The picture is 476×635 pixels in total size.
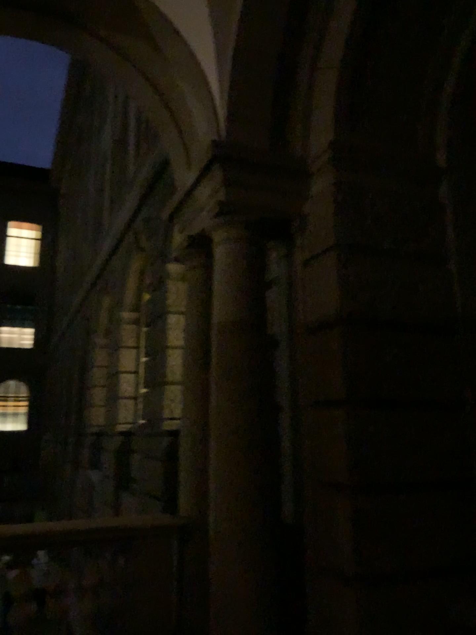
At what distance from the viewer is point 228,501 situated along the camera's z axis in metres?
3.27

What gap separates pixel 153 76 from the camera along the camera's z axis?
4418 millimetres

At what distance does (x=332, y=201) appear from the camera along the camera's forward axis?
3613 millimetres

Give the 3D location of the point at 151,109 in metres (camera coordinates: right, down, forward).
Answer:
(-0.76, -1.78, 4.70)

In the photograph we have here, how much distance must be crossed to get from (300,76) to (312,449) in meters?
2.70

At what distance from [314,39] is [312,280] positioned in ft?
5.92

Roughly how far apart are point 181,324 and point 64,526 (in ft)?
5.54

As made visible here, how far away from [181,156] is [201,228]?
738 millimetres

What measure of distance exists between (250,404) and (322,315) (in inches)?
30.2

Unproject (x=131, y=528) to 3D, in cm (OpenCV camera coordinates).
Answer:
(-72, 149, 363)

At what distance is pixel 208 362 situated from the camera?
4.03 metres

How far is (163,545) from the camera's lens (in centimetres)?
374

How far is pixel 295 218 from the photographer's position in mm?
3908

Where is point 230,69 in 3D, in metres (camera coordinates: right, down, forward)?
(-0.05, -1.70, 3.74)

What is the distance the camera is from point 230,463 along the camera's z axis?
10.9 feet

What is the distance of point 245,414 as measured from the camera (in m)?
3.39

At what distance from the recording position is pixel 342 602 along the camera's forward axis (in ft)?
10.1
